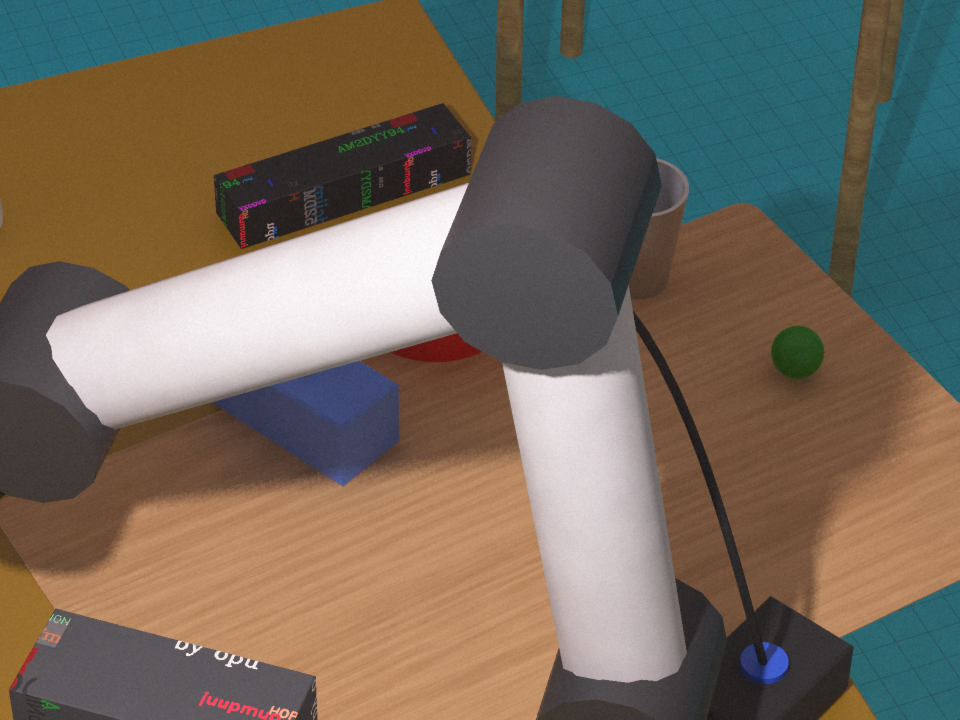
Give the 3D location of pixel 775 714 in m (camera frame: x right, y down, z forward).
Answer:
(0.179, 0.215, 1.750)

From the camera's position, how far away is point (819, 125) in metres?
3.443

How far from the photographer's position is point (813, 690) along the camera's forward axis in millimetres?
1772

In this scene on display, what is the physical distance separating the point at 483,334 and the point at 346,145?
0.754 m

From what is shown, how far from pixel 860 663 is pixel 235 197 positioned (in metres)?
1.007

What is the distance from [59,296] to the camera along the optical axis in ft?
5.281

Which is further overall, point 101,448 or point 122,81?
point 122,81

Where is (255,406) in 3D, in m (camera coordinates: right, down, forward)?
(-0.153, 0.032, 1.964)

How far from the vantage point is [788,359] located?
200.3cm

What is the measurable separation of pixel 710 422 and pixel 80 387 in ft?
1.868

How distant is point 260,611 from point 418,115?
1.562 feet

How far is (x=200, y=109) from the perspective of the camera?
2.239 metres

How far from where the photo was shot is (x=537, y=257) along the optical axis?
1373mm

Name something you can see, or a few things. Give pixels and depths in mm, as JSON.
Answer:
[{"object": "box", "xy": [342, 175], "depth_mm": 2124}]

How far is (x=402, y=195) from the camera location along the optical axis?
2164 mm

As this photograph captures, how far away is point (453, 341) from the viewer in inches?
79.65

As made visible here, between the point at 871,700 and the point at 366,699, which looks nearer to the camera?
the point at 366,699

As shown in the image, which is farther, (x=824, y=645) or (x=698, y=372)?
(x=698, y=372)
